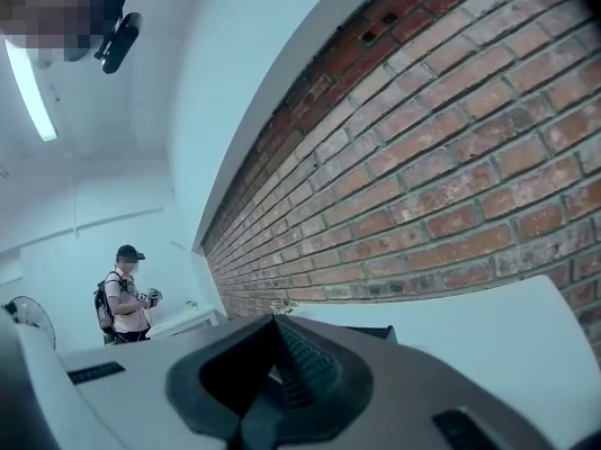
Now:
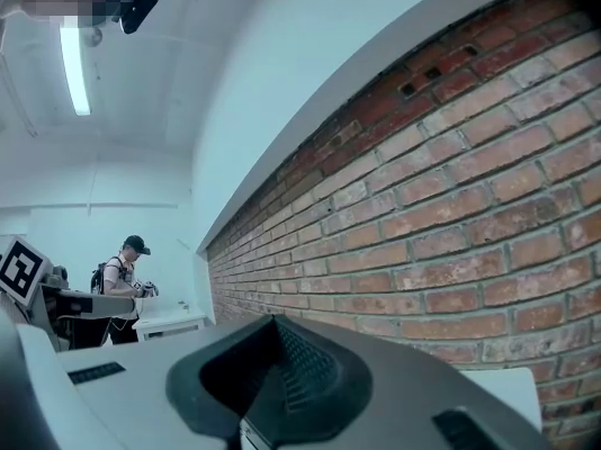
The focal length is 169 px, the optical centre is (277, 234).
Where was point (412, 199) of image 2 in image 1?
[393, 134]
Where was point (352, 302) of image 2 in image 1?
[356, 249]
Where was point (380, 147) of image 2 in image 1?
[353, 94]
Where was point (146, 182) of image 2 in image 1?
[127, 192]
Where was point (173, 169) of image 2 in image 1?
[151, 172]
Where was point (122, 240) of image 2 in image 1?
[115, 253]
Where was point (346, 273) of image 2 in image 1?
[344, 223]
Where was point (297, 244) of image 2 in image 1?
[290, 209]
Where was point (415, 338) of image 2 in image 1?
[426, 268]
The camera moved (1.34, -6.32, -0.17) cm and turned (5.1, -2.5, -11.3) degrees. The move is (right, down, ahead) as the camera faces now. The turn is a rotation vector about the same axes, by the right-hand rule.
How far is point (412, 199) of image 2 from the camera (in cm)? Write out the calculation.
Match in image 1: (393, 134)
Lens distortion: too large to triangulate
Depth ≈ 30.2 cm
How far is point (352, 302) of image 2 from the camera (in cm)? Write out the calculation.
Match in image 1: (356, 249)
Lens distortion: too large to triangulate
Depth ≈ 42.6 cm
